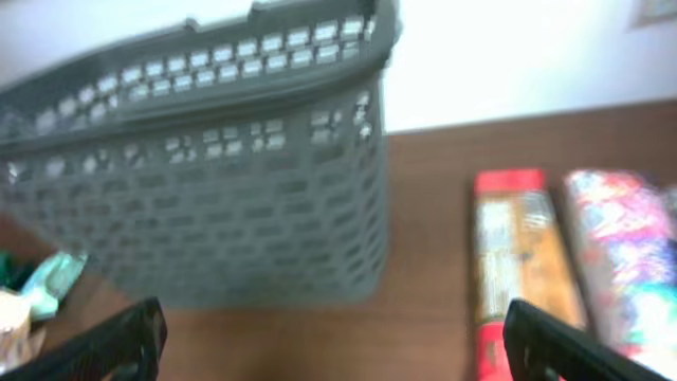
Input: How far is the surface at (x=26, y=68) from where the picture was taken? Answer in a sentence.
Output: The distance from the camera to the surface at (x=26, y=68) is 70.3 cm.
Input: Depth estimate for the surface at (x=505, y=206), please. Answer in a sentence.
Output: From where the picture was taken, the surface at (x=505, y=206) is about 41.0 cm away.
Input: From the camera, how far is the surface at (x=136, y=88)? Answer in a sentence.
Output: The camera's distance to the surface at (x=136, y=88) comes out to 50.1 cm.
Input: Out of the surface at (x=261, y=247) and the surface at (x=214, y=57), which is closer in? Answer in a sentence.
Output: The nearer to the camera, of the surface at (x=261, y=247) and the surface at (x=214, y=57), is the surface at (x=261, y=247).
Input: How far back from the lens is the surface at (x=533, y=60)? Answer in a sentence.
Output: Along the camera's viewing axis, the surface at (x=533, y=60) is 56.3 cm out.
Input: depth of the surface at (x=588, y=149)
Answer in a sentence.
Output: The distance from the camera to the surface at (x=588, y=149) is 50.8 cm.
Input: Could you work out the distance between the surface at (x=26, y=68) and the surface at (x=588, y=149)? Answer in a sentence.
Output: distance from the surface at (x=26, y=68) to the surface at (x=588, y=149) is roughly 105.3 cm
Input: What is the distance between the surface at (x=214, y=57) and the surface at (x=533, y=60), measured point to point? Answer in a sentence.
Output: Going straight from the surface at (x=214, y=57) to the surface at (x=533, y=60) covers 50.4 cm.
